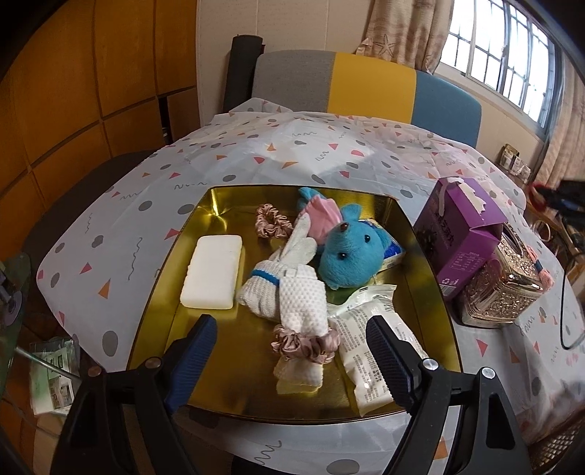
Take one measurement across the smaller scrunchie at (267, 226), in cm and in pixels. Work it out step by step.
True span ≈ 4.3 cm
Opposite edges: (256, 220), (289, 220)
Span in the image = 289 - 256 = 33 px
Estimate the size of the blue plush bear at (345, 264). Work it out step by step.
True span ≈ 8.2 cm
Opposite edges: (332, 288), (369, 222)
Span in the image = sqrt((369 - 332)^2 + (288 - 222)^2) = 76 px
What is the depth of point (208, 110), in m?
1.203
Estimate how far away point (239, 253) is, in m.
0.264
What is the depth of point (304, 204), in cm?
29.6
